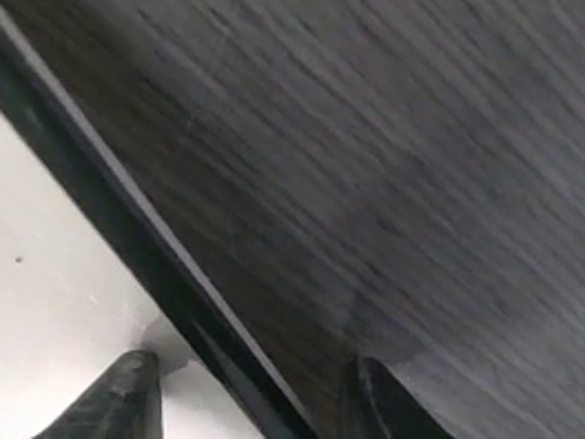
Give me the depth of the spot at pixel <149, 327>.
Its depth is about 15 cm.
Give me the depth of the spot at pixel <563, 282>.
Its depth is about 14 cm.
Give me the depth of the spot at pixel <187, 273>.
Its depth is about 14 cm.
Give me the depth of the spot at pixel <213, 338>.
Its depth is about 14 cm.
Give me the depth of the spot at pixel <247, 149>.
Its depth is about 13 cm.
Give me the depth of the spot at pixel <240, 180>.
Its depth is about 13 cm.
